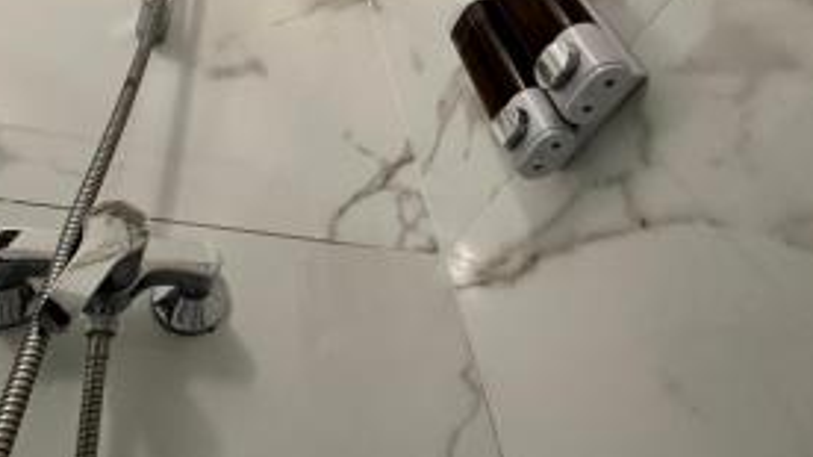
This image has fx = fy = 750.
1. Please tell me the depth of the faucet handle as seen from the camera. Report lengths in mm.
588
